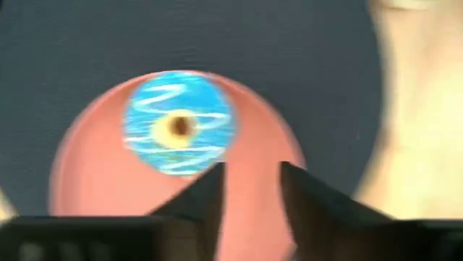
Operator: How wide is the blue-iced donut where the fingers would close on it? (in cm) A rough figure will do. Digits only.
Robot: 8
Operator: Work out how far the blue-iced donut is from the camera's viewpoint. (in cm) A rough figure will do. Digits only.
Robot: 17
